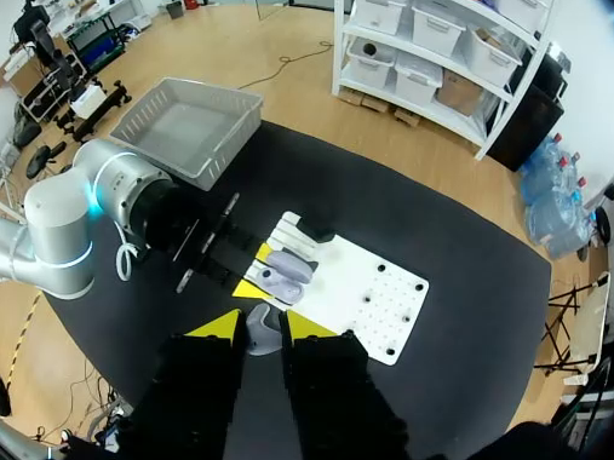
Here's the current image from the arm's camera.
Q1. What depth would a depth sensor at the camera report for the earbud at (262, 331) (cm)?
A1. 9.8

Q2. What's the distance to the spot at pixel (250, 99) from the camera position (cm)?
A2. 50.9

Q3. Taking depth into account, what's the distance between the earbud at (262, 331) and the spot at pixel (250, 99) (cm)?
A3. 53.8

